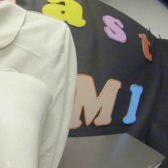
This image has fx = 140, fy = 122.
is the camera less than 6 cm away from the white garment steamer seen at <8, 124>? No.
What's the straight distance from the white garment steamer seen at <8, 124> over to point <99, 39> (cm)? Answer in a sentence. The white garment steamer seen at <8, 124> and point <99, 39> are 73.5 cm apart.
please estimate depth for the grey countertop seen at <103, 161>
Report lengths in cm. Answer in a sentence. The range from the camera to the grey countertop seen at <103, 161> is 37.0 cm.
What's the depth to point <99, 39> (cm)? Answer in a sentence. The camera's distance to point <99, 39> comes out to 73.1 cm.
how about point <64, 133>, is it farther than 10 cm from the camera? Yes.
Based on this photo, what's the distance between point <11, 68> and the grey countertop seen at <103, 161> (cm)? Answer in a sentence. A string stretched from point <11, 68> to the grey countertop seen at <103, 161> would measure 40.3 cm.
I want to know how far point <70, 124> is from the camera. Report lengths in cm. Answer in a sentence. Point <70, 124> lies at roughly 65.4 cm from the camera.
